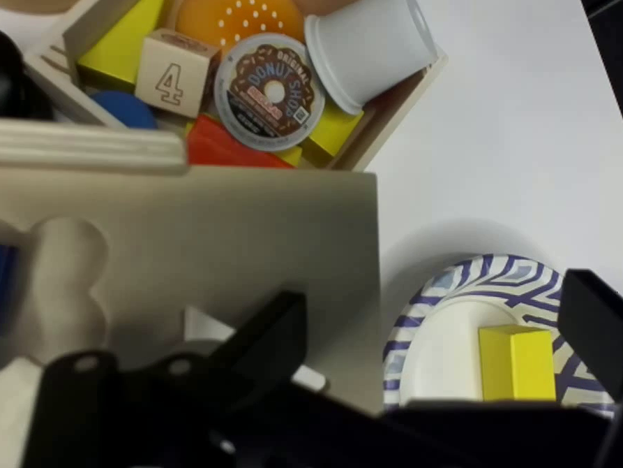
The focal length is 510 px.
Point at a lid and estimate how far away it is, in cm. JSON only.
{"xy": [268, 93], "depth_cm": 22.0}
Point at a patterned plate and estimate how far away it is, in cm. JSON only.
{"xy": [511, 281], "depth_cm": 29.6}
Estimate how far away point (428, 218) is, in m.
0.312
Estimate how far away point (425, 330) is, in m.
0.304
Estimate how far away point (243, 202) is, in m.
0.145
